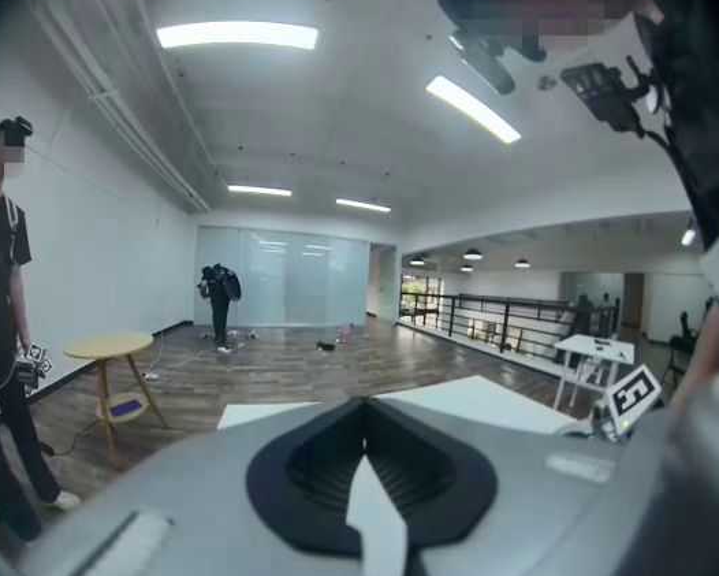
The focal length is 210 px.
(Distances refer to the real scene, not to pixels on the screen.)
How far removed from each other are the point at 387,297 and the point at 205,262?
4.558 meters

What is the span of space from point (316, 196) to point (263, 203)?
124.7 cm

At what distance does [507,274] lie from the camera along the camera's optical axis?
470.3 cm

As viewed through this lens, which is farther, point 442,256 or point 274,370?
point 442,256

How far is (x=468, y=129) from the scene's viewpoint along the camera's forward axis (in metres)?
2.559

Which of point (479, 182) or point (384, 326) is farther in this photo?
point (384, 326)

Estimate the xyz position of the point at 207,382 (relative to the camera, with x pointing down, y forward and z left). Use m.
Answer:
(0.935, 1.712, 1.550)

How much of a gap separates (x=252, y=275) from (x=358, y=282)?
2.511 metres

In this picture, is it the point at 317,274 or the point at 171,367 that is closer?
the point at 171,367

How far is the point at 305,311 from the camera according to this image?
15.464 feet

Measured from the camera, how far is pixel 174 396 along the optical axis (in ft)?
4.434

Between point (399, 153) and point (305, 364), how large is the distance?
386.0 centimetres

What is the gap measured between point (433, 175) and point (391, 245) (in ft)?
6.889

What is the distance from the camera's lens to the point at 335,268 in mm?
4977

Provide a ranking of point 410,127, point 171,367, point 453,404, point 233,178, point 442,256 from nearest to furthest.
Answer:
point 453,404 < point 171,367 < point 410,127 < point 233,178 < point 442,256

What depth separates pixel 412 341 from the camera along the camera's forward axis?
388.2cm

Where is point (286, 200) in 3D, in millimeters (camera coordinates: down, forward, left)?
(-2035, 4515, 1677)

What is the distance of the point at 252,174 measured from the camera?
12.731ft

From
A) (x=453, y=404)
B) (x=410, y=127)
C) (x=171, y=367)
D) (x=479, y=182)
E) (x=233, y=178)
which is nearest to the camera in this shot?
(x=453, y=404)

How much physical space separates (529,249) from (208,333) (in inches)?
292.09

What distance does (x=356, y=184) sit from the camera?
453.7 centimetres

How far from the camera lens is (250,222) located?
13.910 ft

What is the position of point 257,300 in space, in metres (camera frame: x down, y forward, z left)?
(0.253, 4.318, 2.242)
